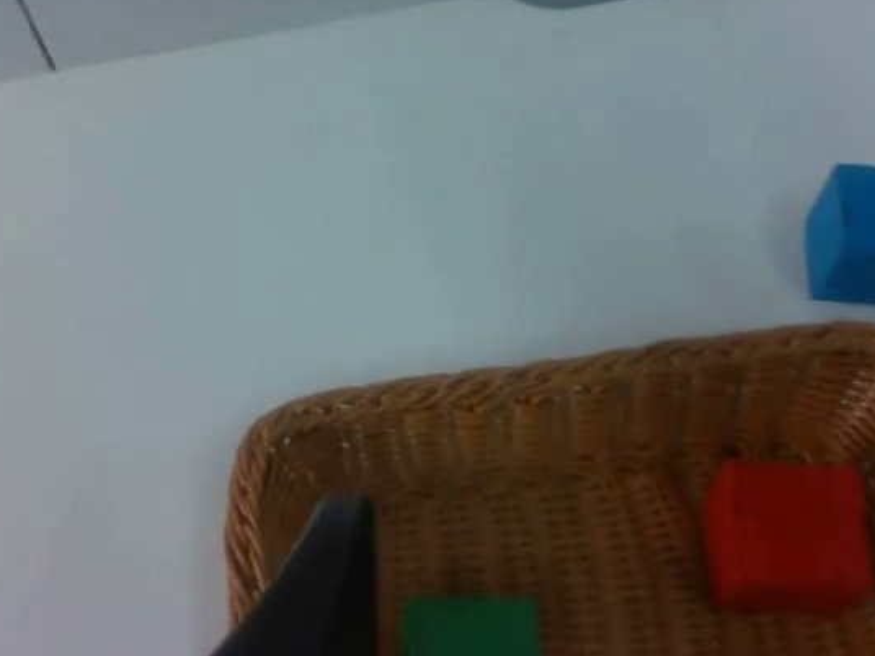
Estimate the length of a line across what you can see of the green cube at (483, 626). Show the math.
Actual size: about 4.9 cm
Opposite edges: (402, 626), (537, 626)
Size in pixels = 537 - 402 = 135 px
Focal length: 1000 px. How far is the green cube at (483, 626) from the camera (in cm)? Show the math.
Depth = focal length * actual size / size in pixels = 1000 * 4.9 / 135 = 36.3 cm
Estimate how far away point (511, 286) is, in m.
0.51
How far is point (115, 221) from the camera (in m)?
0.54
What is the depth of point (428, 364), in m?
0.49
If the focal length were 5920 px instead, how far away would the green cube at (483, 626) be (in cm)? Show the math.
Depth = focal length * actual size / size in pixels = 5920 * 4.9 / 135 = 214.9 cm
